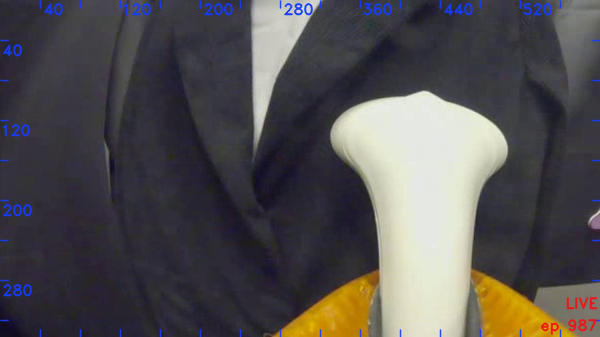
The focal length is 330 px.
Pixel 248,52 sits 24.7 cm from the camera.
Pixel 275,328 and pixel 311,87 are 21.5 cm apart.
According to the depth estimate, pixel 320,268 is 23.4 cm from the camera.
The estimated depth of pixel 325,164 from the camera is 22.6 cm.
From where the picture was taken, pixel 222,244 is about 26.1 cm away.
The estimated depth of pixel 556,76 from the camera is 18.7 cm.
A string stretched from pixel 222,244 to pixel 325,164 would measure 11.6 cm.
